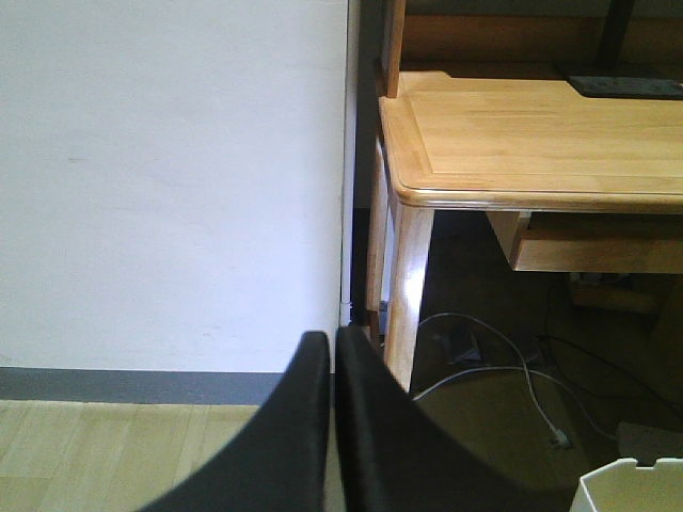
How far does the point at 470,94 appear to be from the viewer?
85.6 cm

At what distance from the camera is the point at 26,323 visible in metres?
1.128

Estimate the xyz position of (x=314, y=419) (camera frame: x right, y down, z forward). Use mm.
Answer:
(-2, 28, 81)

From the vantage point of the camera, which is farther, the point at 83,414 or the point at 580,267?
the point at 83,414

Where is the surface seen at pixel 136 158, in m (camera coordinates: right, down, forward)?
(-0.329, -0.129, 0.907)

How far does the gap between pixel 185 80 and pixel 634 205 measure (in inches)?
25.42

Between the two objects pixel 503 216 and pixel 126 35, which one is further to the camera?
pixel 126 35

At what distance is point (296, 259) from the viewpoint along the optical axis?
3.345 feet

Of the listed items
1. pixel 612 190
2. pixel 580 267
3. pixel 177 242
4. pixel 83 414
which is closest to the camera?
pixel 612 190

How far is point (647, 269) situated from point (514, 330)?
89.1 cm

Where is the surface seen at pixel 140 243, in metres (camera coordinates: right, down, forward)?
(-0.357, 0.019, 1.005)

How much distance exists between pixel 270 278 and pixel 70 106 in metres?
0.462

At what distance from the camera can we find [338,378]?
101 mm

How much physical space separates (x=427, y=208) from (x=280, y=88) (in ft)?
1.174

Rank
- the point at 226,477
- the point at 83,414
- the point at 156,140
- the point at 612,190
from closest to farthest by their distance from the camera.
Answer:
the point at 226,477, the point at 612,190, the point at 156,140, the point at 83,414

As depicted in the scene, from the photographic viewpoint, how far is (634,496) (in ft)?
2.110

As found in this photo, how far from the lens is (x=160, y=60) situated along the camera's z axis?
81.3 centimetres

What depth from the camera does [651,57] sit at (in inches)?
38.95

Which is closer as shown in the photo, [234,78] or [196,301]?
[234,78]

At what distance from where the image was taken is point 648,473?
62.5cm

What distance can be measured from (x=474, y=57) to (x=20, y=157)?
32.81 inches

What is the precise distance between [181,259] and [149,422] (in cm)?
43.0

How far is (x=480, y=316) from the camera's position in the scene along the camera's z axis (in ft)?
5.040
